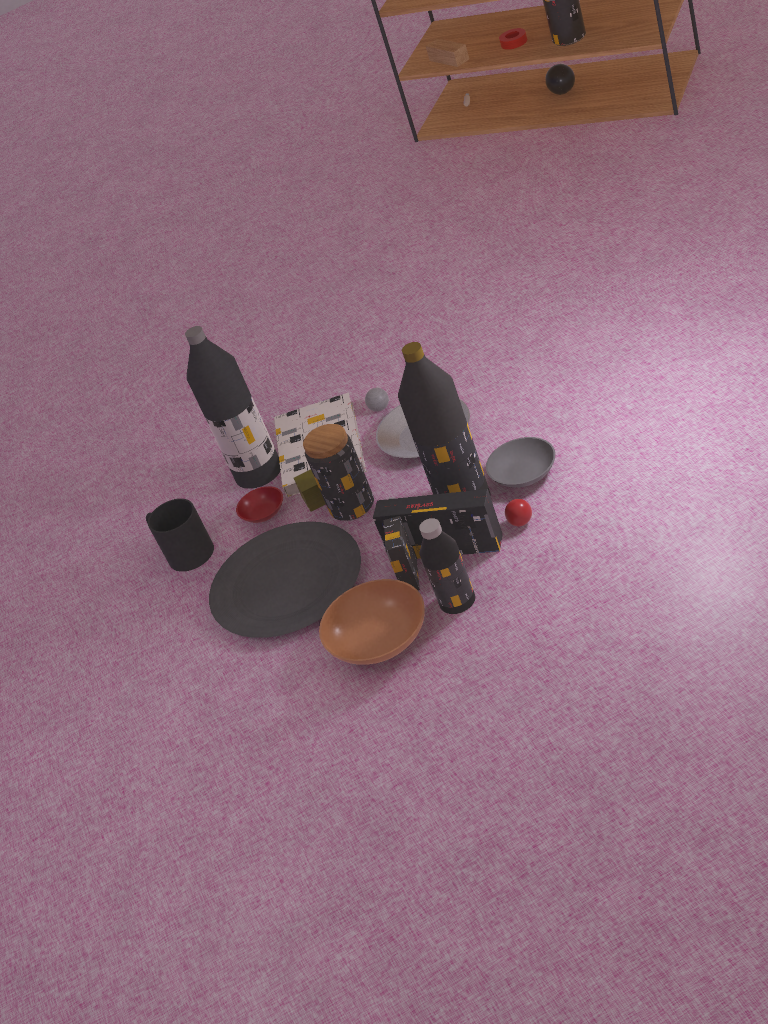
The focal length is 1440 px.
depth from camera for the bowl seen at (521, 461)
Looks like 236 centimeters.
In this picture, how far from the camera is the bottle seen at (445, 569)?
It's roughly 209 centimeters from the lens.
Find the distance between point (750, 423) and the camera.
It's roughly 227 centimeters from the lens.
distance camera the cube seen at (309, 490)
Estimated at 240 centimeters.
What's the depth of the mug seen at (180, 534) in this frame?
It's about 236 centimeters away.
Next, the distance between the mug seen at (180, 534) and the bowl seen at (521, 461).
Best guess: 57 centimeters.
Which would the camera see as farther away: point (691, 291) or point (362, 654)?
Point (691, 291) lies farther out.
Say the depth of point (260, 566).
The camera is 236 centimeters from point (260, 566).
